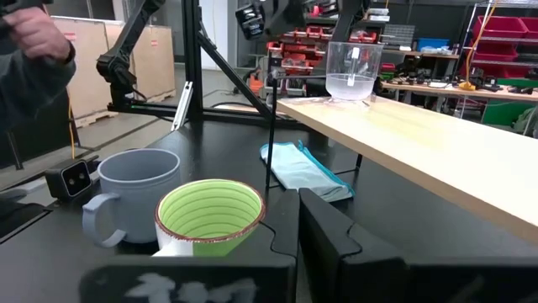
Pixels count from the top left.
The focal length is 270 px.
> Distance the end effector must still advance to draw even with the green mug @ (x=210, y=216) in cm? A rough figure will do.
13 cm
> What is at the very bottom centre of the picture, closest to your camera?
Those are the black jaws of your gripper.
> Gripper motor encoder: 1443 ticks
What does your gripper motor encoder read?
1443 ticks
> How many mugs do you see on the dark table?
Two mugs
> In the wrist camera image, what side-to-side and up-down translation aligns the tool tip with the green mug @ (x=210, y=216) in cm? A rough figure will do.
Left: 7 cm / down: 10 cm
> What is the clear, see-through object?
A plastic container
